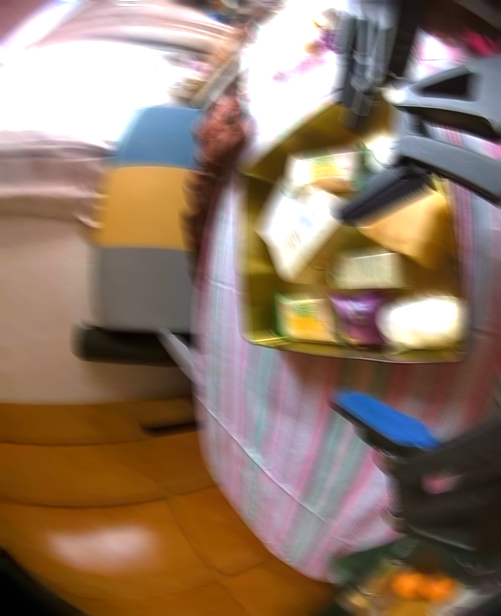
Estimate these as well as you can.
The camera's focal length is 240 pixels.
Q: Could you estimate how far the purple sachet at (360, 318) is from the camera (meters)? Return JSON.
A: {"estimate_m": 0.206}
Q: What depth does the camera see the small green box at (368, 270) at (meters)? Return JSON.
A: {"estimate_m": 0.198}
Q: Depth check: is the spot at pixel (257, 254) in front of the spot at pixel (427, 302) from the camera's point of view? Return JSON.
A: {"estimate": false}
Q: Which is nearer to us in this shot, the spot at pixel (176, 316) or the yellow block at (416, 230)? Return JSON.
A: {"estimate": "yellow block at (416, 230)"}
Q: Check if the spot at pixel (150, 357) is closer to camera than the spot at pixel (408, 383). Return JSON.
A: {"estimate": false}
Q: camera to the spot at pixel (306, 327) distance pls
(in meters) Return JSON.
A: {"estimate_m": 0.285}
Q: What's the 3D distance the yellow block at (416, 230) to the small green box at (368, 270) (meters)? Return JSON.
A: {"estimate_m": 0.059}
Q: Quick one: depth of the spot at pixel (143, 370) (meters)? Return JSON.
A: {"estimate_m": 1.222}
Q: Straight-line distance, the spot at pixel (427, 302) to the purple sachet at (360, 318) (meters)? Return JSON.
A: {"estimate_m": 0.065}
